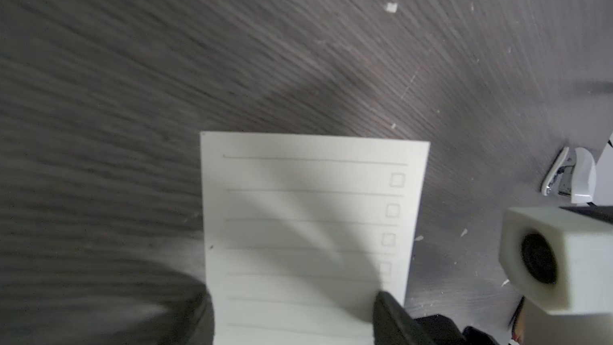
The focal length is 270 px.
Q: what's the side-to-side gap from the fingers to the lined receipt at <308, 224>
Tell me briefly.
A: Estimate: 0.7cm right.
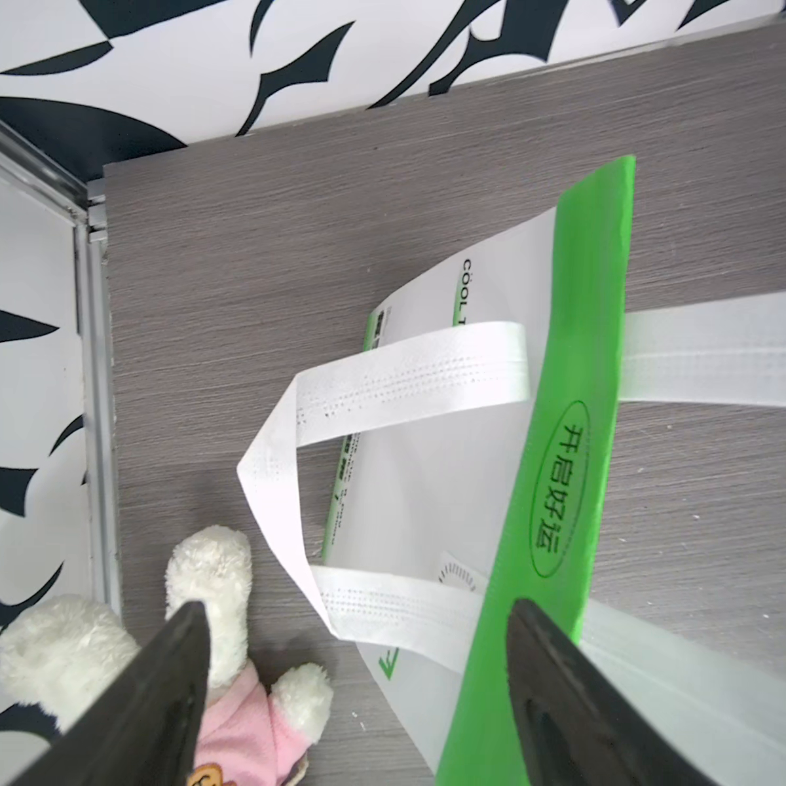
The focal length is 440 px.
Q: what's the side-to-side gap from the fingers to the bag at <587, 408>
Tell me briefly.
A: Estimate: 7.1cm right.
